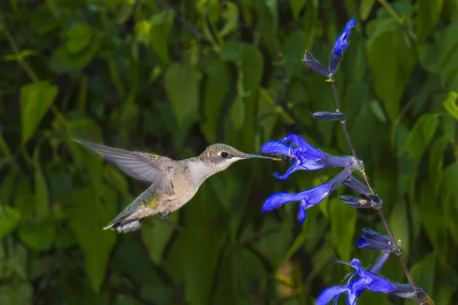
**Question:** Estimate the camera's range to the hummingbird at [166, 179]. Answer in centimeters. A rough figure will do. Format: JSON
**Answer:** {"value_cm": 58}

**Question:** For this image, determine the depth of the green leaf at [93, 230]. Answer in centimeters. A rough figure will do. Format: JSON
**Answer:** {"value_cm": 82}

**Question:** Can you tell if the drooping blue blossom at [304, 155] is closer to the camera than the spot at pixel [209, 85]? Format: JSON
**Answer:** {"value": true}

